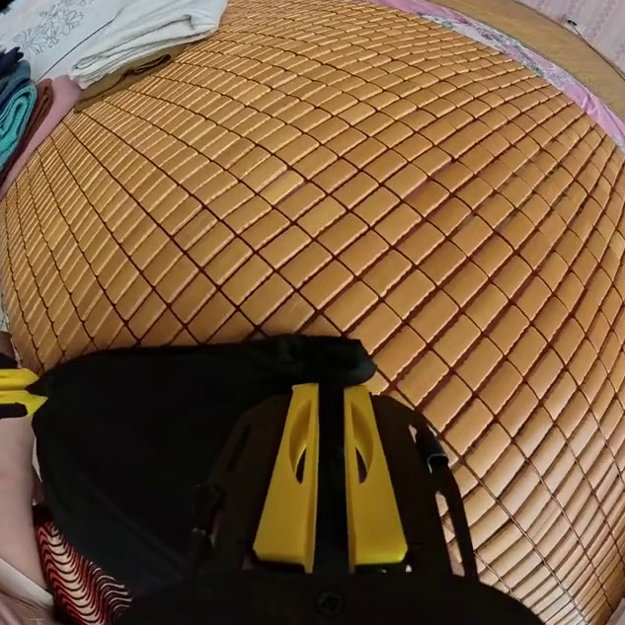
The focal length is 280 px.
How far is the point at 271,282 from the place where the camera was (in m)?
0.23

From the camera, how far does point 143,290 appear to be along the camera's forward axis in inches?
9.79

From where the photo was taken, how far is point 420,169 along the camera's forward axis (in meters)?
0.26

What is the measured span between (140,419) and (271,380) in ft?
0.40

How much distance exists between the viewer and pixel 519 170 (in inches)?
9.76

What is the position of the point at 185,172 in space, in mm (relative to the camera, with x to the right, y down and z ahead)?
(-140, -163, 286)

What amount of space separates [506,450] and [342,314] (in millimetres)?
176

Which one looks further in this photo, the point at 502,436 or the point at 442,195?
the point at 442,195

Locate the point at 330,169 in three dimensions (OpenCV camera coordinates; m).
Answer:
(0.015, -0.143, 0.267)

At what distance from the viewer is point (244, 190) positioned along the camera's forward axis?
0.27 metres

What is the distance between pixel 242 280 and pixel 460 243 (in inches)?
7.57

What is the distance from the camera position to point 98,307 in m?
0.25

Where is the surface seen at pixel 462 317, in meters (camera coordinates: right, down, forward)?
(0.121, -0.001, 0.210)

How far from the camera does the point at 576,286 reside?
0.20 meters

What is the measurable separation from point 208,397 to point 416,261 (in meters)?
0.20

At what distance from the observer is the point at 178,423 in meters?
0.20

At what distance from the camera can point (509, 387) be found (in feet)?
0.61

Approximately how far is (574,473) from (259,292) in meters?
0.34

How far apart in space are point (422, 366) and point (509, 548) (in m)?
0.19

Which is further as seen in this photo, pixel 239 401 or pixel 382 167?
pixel 382 167
